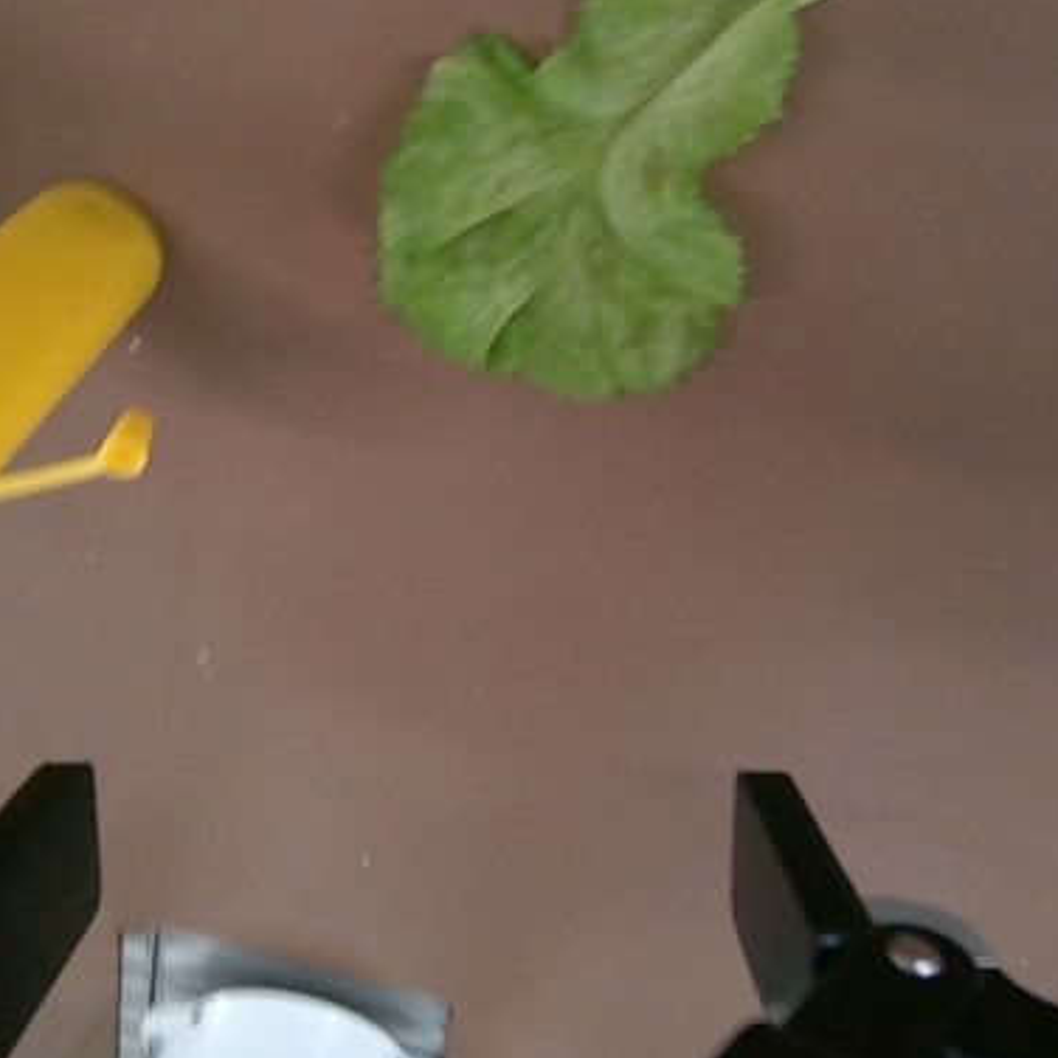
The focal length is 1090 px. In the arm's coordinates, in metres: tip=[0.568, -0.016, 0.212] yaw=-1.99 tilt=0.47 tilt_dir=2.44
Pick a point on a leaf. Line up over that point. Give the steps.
Leaf: pixel (555, 246)
Where the gripper would land: (547, 237)
Error right in the image ≈ 0.003 m
Error up in the image ≈ -0.003 m
Image right, in the arm's axes = (cos(yaw), sin(yaw)) = (cos(-1.99), sin(-1.99)) = (-0.407, -0.913)
Image up, in the arm's axes = (-sin(yaw), cos(yaw)) = (0.913, -0.407)
Move = error right · image right + error up · image up = 0.003 · (-0.407, -0.913) + (-0.003) · (0.913, -0.407) = (-0.004, -0.002) m
New position = tip + move = (0.568, -0.016) + (-0.004, -0.002) = (0.564, -0.018) m
Distance to move = √((-0.004)² + (-0.002)²) = 0.004 m
Lined up already (within 0.02 m)? 0.004 < 0.02, so yes
